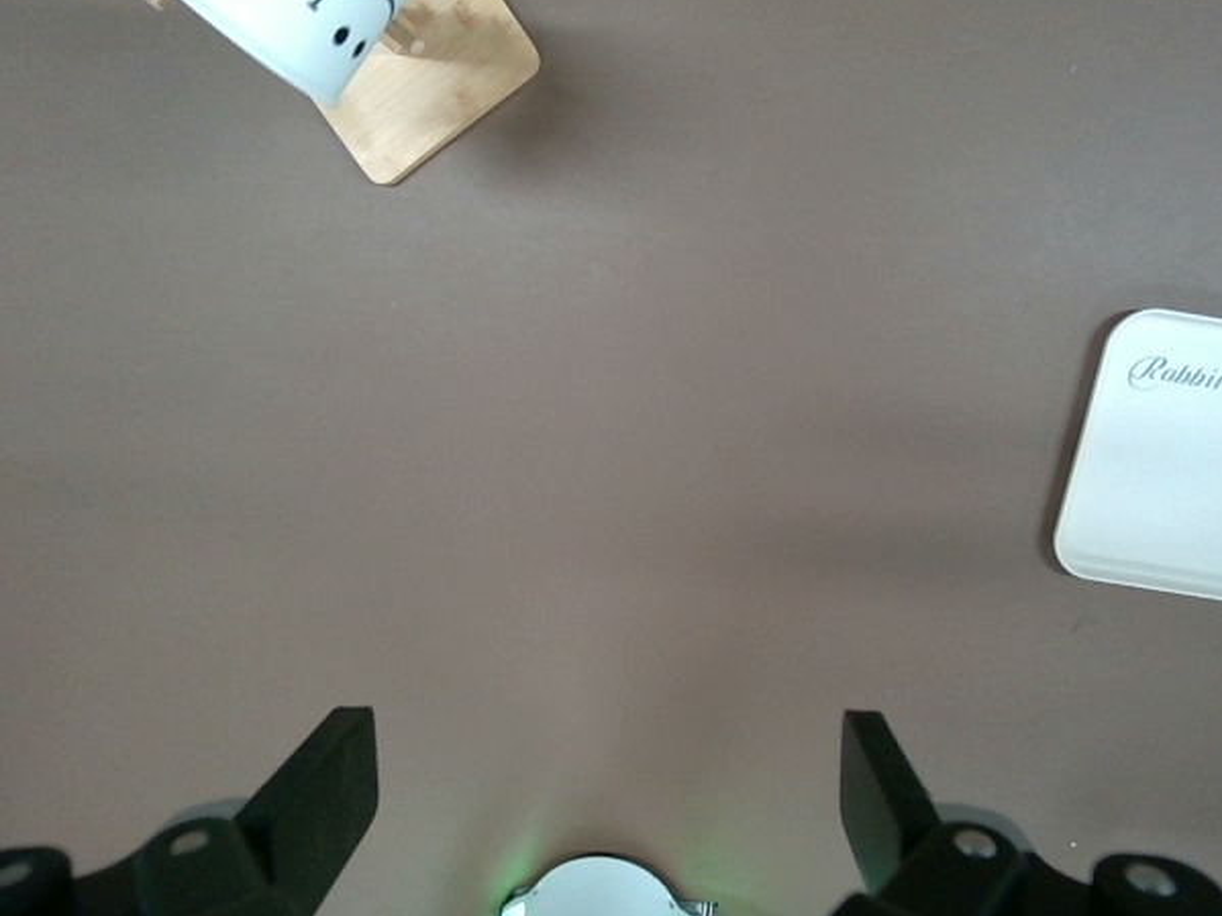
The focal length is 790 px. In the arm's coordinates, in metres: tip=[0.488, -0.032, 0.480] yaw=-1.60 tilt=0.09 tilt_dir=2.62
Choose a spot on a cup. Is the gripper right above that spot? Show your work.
Cup: at (304, 17)
Going straight down, the gripper lands at: (672, 428)
Error right in the image ≈ -0.144 m
Error up in the image ≈ 0.219 m
Image right, in the arm's axes = (cos(yaw), sin(yaw)) = (cos(-1.60), sin(-1.60)) = (-0.029, -1.000)
Image up, in the arm's axes = (-sin(yaw), cos(yaw)) = (1.000, -0.029)
Move = error right × image right + error up × image up = -0.144 × (-0.029, -1.000) + 0.219 × (1.000, -0.029) = (0.223, 0.138) m
Target = tip + move = (0.488, -0.032) + (0.223, 0.138) = (0.711, 0.106) m
Distance to move = √(0.223² + 0.138²) = 0.262 m
Lined up (within 0.02 m)? 0.262 ≥ 0.02, so no
